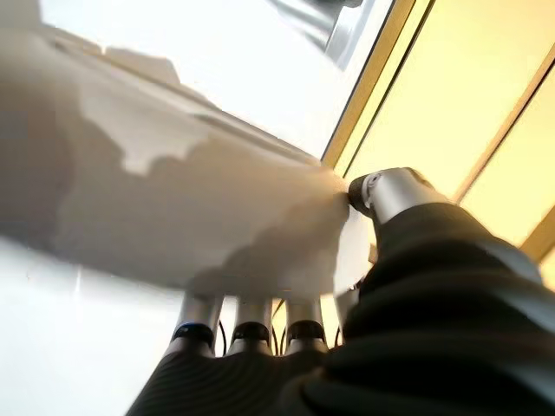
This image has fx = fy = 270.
The range from the camera to the spot at pixel (284, 132) is 16 inches.
Looking through the camera, the spot at pixel (167, 316) is about 15 inches away.
Measured from the camera, the closer of the spot at pixel (552, 279) and the spot at pixel (51, 361) is the spot at pixel (51, 361).
A string stretched from the spot at pixel (552, 279) to the spot at pixel (51, 361) would measure 28 inches.
The distance separating the spot at pixel (284, 132) and the spot at pixel (350, 213) is roughly 13 inches.
The spot at pixel (350, 213) sits 4 inches from the camera.
